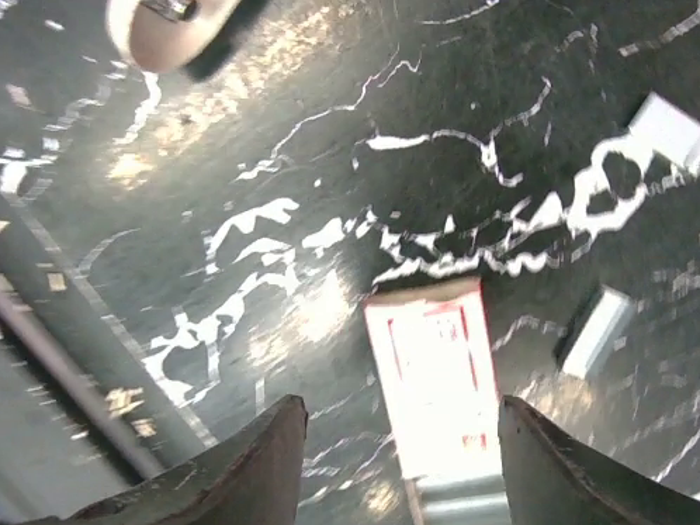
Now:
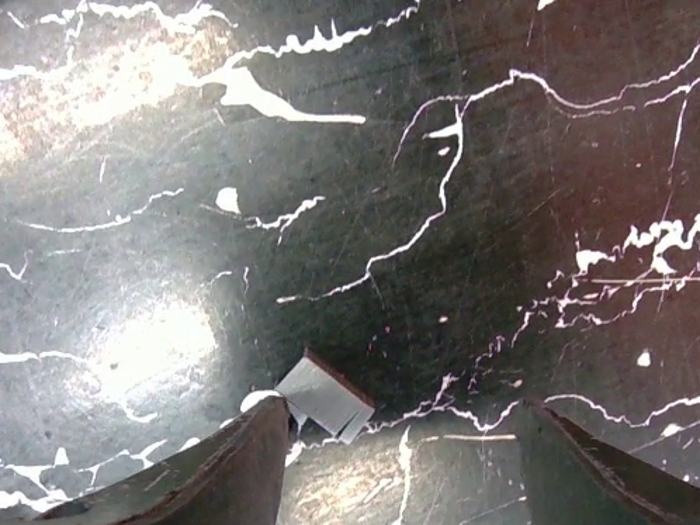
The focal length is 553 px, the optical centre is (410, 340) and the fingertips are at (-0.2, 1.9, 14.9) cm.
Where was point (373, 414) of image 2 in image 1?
out of view
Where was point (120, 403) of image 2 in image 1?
[493, 169]
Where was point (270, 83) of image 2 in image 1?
out of view
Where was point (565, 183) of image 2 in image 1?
out of view
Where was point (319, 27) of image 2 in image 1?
out of view
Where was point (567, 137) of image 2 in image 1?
out of view
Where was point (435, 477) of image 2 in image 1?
out of view
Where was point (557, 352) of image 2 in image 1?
out of view
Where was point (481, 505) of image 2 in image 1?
out of view
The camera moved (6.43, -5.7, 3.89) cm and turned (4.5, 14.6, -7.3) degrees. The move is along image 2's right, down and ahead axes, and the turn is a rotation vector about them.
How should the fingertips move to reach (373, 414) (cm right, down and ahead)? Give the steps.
Same point in image 1: out of view, so can't triangulate
Estimated depth ≈ 15.8 cm
Right of the camera = (x − centre x) × depth ÷ focal length = (373 − 410) × 15.8 ÷ 553 = -1.1 cm
Down from the camera = (y − centre y) × depth ÷ focal length = (414 − 340) × 15.8 ÷ 553 = 2.1 cm
Offset = (right, down, depth) − fingertips = (-1.1, 2.1, 15.8) − (-0.2, 1.9, 14.9) = (-0.9, 0.2, 0.9) cm
Between the fingers? yes
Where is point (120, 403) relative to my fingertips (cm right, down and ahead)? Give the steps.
Same point in image 1: (493, 169)
Lens distortion: small
Corrected for the turn = (493, 169) rotated by (-4.5, -14.6, 7.3) degrees = (369, 220)
Disparity in x = 369 − 120 = 249 px
Pixels from centre = 369 − 410 = -41 px
Depth = (focal length × move right − pixels from centre × move ahead) ÷ disparity = (553 × 6.43 − (-41) × 3.89) ÷ 249 = (3555.79 − (-159.49)) ÷ 249 = 3715.28 ÷ 249 = 14.9 cm
Right of the camera = (x − centre x) × depth ÷ focal length = (120 − 410) × 14.9 ÷ 553 = -7.8 cm
Down from the camera = (y − centre y) × depth ÷ focal length = (403 − 340) × 14.9 ÷ 553 = 1.7 cm
Offset = (right, down, depth) − fingertips = (-7.8, 1.7, 14.9) − (-0.2, 1.9, 14.9) = (-7.6, -0.2, 0.0) cm
Between the fingers? no
